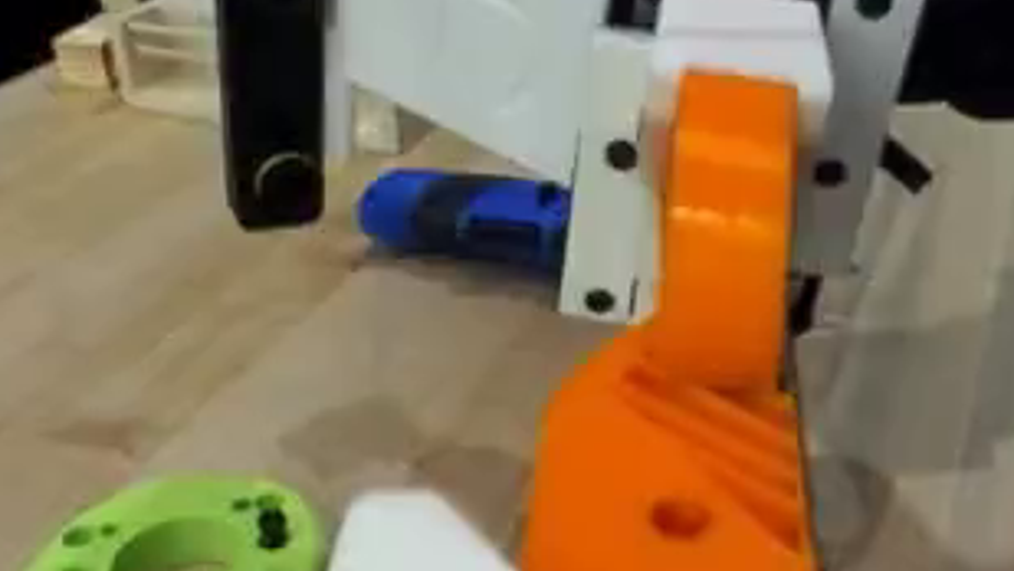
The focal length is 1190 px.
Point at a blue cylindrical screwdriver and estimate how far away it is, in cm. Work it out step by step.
Pixel: (464, 218)
Edge pixels: (456, 256), (469, 175)
Size in the image = sqrt((469 - 456)^2 + (256 - 175)^2) = 82 px
Real size ≈ 3.8 cm
Distance = focal length * real size / size in the image = 1190 * 3.8 / 82 = 55.1 cm
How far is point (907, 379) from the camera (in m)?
0.493
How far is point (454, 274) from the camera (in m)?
0.553
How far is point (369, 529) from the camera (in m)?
0.141
